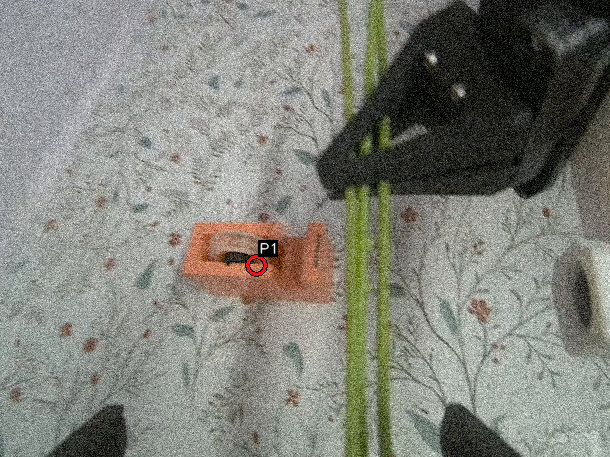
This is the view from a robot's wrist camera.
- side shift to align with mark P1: Left: 26 millimeters
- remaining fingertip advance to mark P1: 147 millimeters
